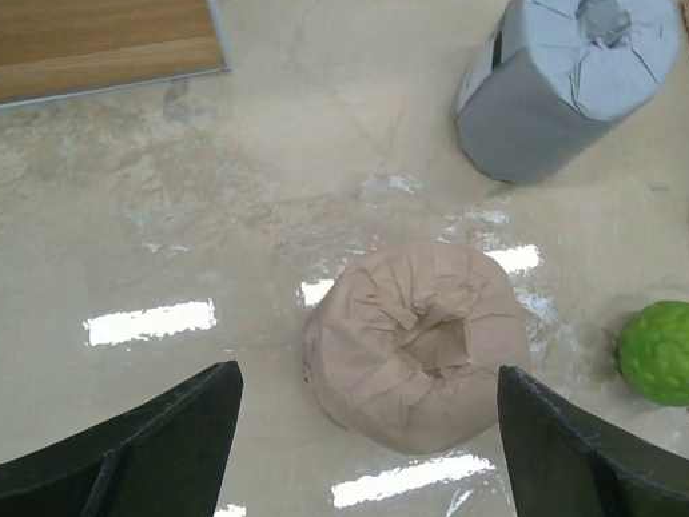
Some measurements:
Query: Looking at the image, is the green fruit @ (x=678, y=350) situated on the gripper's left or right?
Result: Right.
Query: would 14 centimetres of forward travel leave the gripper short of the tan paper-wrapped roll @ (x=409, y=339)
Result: Nope.
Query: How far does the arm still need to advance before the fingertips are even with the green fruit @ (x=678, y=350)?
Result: 111 millimetres.
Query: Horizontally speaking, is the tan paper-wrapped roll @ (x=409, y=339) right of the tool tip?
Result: Yep.
